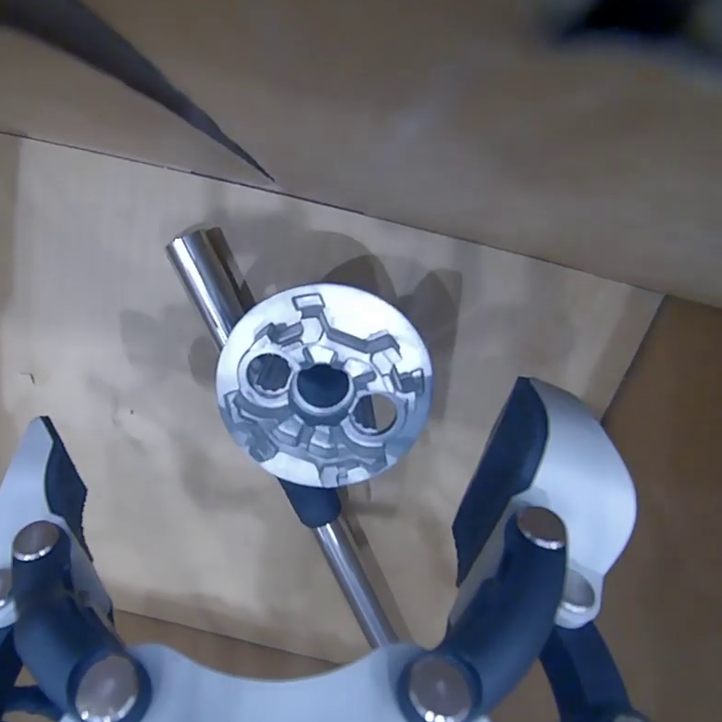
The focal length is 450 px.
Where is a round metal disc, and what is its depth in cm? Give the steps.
Position in the image: (323, 380)
Edges: (218, 360), (427, 409)
Size in pixels = sqrt((427 - 218)^2 + (409 - 360)^2) = 215 px
Real size: about 6.1 cm
Distance from the camera = focal length * real size / size in pixels = 450 * 6.1 / 215 = 12.8 cm
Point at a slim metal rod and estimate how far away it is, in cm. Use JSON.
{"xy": [208, 282], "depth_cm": 16.2}
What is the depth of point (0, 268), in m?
0.178
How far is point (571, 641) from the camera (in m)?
0.078
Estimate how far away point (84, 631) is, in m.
0.070
